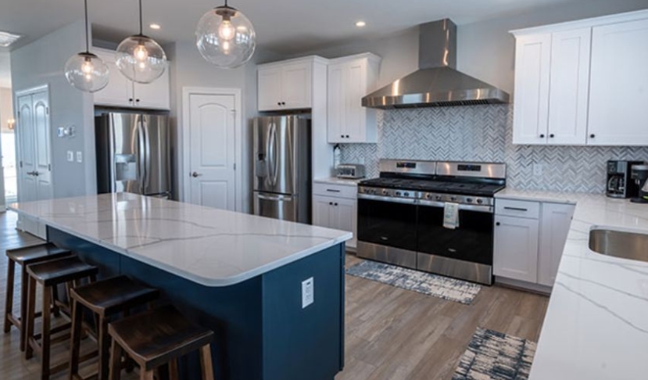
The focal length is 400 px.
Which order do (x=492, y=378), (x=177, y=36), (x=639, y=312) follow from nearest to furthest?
(x=639, y=312)
(x=492, y=378)
(x=177, y=36)

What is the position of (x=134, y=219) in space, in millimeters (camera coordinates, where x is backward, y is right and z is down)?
(-2452, -1154, 179)

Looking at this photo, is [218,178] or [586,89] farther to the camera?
[218,178]

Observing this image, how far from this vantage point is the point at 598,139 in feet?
11.1

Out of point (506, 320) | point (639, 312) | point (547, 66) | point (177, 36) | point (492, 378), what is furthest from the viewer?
point (177, 36)

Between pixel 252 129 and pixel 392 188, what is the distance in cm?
213

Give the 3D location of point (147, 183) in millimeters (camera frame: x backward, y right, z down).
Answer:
(-4761, -2082, -77)

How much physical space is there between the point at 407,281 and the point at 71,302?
278 centimetres

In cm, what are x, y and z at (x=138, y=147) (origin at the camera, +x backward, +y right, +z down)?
(-467, -214, -49)

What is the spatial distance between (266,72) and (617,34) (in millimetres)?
3786

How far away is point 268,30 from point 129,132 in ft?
6.43

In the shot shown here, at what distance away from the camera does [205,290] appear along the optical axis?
188 cm

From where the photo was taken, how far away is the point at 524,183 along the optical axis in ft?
13.4

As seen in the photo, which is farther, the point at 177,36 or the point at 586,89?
the point at 177,36

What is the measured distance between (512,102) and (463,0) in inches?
44.1

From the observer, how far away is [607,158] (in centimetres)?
365

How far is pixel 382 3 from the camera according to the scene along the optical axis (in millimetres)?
3714

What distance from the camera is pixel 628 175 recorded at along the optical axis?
3311 mm

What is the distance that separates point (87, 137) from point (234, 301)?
3.65 metres

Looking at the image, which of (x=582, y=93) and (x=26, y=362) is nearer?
(x=26, y=362)

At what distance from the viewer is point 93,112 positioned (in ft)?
14.8

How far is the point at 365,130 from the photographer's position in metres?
4.81

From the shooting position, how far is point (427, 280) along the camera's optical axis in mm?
3886
